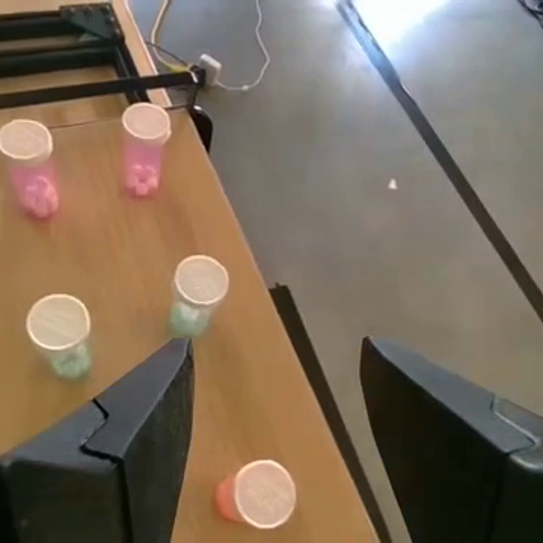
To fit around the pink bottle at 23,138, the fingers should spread 25 mm.
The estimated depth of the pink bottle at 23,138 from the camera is 250 mm.
